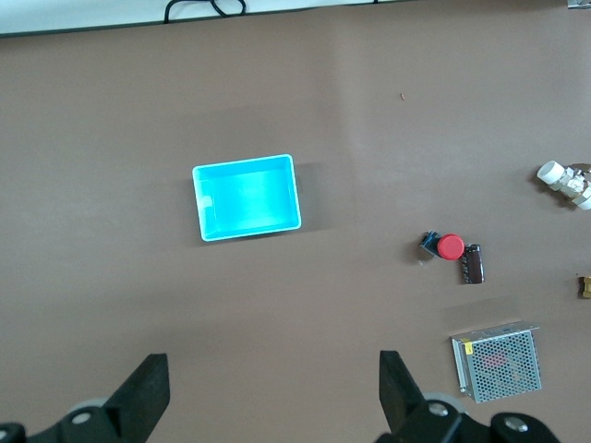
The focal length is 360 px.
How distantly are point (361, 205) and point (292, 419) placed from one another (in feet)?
1.220

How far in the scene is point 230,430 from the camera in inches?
23.07

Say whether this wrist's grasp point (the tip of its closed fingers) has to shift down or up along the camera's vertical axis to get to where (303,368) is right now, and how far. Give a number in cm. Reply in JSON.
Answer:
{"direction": "down", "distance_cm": 17.4}

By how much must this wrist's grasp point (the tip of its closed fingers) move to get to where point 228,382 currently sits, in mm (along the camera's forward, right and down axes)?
(421, -104, 196)

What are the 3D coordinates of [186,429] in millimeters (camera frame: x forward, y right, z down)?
(584, -183, 336)

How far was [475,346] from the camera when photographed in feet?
1.835

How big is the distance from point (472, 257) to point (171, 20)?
24.49 inches

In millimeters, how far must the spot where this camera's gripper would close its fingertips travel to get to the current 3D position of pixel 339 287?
433

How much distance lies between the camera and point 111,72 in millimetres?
574

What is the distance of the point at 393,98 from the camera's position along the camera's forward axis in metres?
0.586

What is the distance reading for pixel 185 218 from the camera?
581 millimetres

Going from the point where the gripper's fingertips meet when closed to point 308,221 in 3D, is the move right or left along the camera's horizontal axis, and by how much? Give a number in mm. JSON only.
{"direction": "right", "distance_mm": 27}

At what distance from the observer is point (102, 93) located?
0.575 metres

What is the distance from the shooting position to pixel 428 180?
589 millimetres

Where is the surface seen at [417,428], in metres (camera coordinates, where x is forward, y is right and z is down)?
(0.095, 0.032, 0.055)

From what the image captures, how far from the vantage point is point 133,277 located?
0.580 metres

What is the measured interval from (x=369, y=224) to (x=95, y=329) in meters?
0.479

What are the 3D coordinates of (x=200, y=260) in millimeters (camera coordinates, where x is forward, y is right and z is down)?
(582, -159, 57)

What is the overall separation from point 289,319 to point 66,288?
1.204ft

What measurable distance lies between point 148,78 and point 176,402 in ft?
1.741

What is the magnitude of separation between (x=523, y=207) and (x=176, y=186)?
574mm

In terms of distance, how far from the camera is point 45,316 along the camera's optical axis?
0.576m
